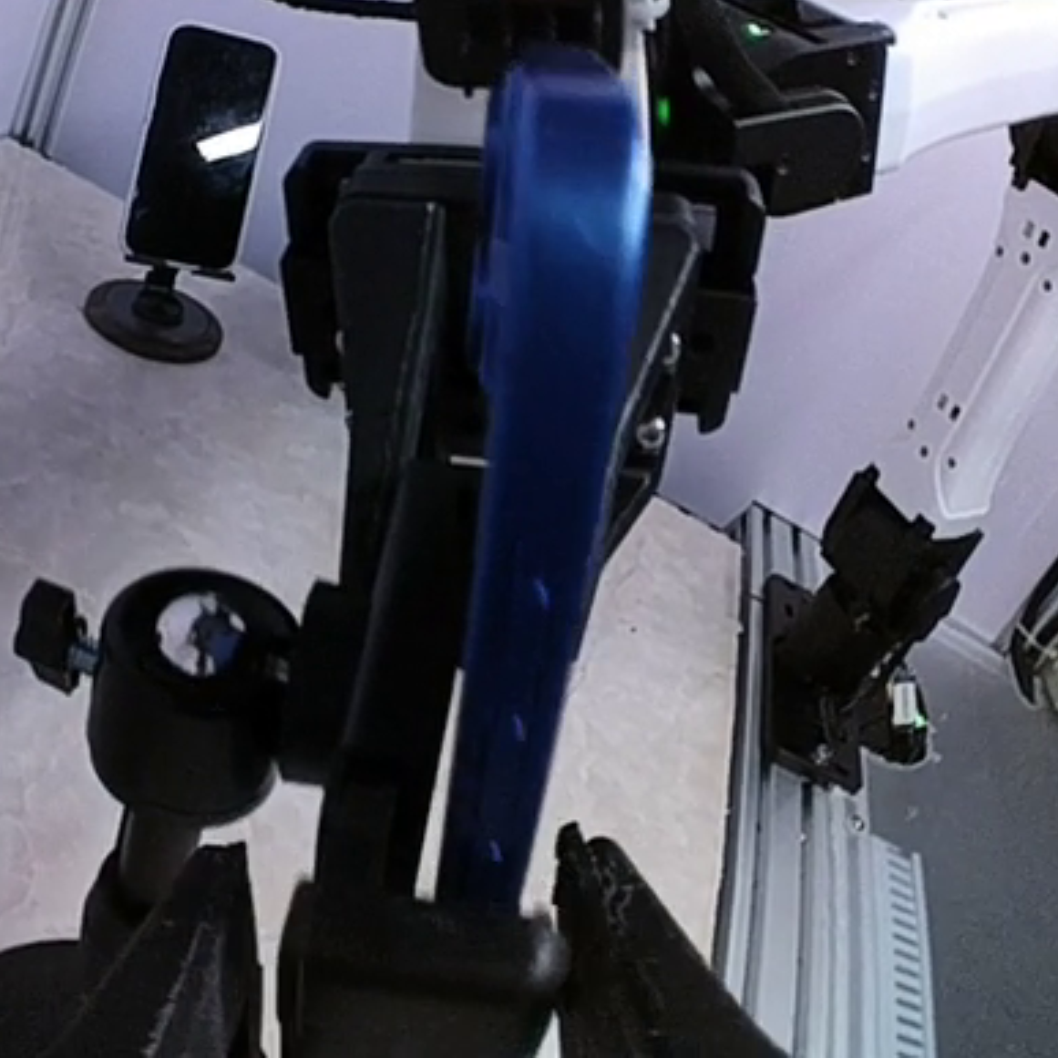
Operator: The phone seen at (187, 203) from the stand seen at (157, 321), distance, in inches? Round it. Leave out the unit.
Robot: 3
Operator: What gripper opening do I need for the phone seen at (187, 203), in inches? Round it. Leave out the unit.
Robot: 3
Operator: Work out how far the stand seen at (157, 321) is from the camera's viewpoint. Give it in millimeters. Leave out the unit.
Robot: 613
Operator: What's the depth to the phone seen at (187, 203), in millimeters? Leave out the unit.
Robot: 564
